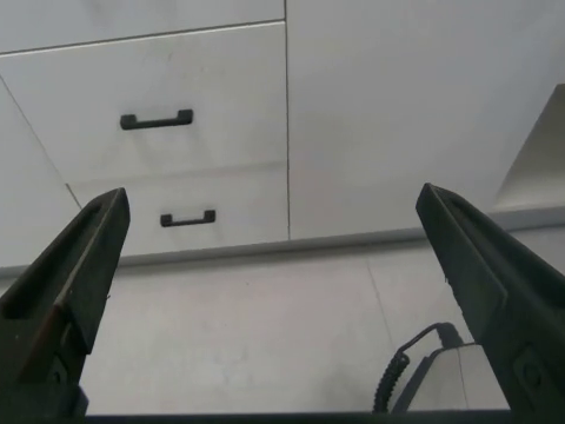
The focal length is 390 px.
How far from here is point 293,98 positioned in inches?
21.48

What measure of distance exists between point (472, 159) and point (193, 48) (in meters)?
0.494

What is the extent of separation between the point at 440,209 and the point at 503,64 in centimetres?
54.8

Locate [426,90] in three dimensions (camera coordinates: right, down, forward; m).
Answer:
(0.203, -0.174, 0.568)

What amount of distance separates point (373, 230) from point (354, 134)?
250 mm

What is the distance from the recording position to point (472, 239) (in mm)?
105

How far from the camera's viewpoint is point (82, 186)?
60.6 cm

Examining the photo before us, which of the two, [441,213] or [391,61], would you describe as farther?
[391,61]

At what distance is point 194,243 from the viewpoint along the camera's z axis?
748 mm

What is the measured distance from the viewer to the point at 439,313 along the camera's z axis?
2.564ft

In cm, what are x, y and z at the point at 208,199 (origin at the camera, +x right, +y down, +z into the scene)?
(-13.0, -2.2, 66.5)

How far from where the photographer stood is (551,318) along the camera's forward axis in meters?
0.079

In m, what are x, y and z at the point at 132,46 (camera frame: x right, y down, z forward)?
(-0.185, -0.204, 0.458)

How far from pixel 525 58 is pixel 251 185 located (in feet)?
1.412

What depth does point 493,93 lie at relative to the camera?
1.938ft

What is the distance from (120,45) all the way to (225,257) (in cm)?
50.8

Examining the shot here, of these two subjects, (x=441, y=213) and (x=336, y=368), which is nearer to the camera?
(x=441, y=213)

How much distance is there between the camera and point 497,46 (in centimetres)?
53.6

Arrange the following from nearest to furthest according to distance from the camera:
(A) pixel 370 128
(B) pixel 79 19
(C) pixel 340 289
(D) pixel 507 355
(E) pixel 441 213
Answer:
(D) pixel 507 355, (E) pixel 441 213, (B) pixel 79 19, (A) pixel 370 128, (C) pixel 340 289

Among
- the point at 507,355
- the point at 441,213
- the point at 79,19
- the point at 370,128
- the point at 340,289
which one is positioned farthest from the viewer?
the point at 340,289

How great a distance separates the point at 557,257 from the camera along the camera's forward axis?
88.4 cm

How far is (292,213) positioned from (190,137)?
0.814ft

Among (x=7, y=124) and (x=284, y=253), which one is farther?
(x=284, y=253)
